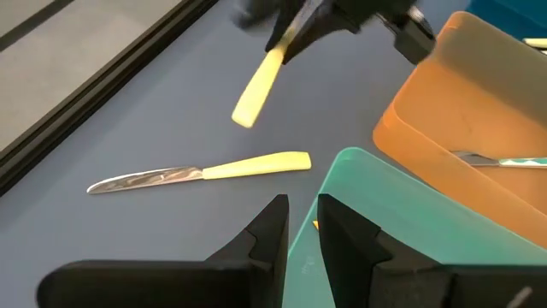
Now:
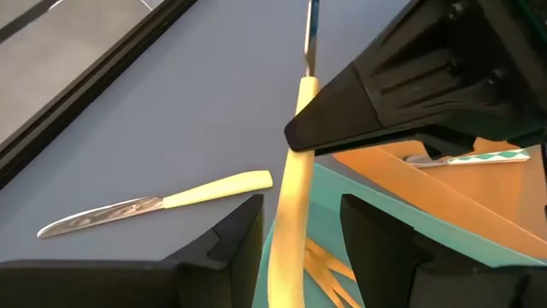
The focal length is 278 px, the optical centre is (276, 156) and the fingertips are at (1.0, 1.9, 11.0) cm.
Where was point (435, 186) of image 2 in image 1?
[481, 180]
